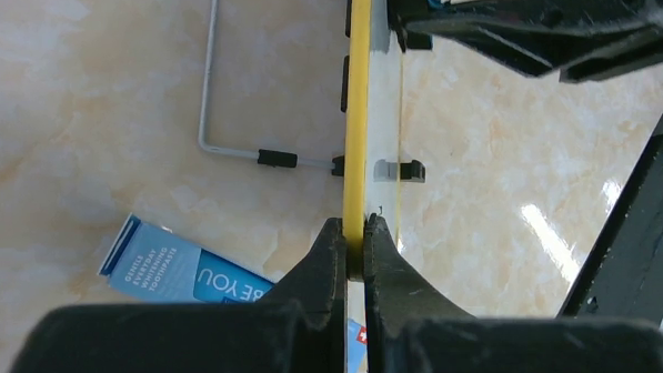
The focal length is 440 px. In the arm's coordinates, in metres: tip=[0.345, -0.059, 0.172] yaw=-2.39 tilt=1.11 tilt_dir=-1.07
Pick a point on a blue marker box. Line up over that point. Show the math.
Blue marker box: at (151, 263)
Where the gripper would land: (254, 238)
Gap right in the picture ≈ -0.062 m
Gap up in the picture ≈ -0.016 m
Picture right, in the arm's axes = (cos(yaw), sin(yaw)) = (cos(-2.39), sin(-2.39)) = (-0.731, -0.683)
Picture up, in the arm's axes = (-sin(yaw), cos(yaw)) = (0.683, -0.731)
Move = gap right × picture right + gap up × picture up = -0.062 × (-0.731, -0.683) + (-0.016) × (0.683, -0.731) = (0.034, 0.054) m
Target = tip + move = (0.345, -0.059) + (0.034, 0.054) = (0.379, -0.005) m
Distance to move = √(0.034² + 0.054²) = 0.064 m
Lined up to begin with (within 0.02 m)? 0.064 ≥ 0.02, so no
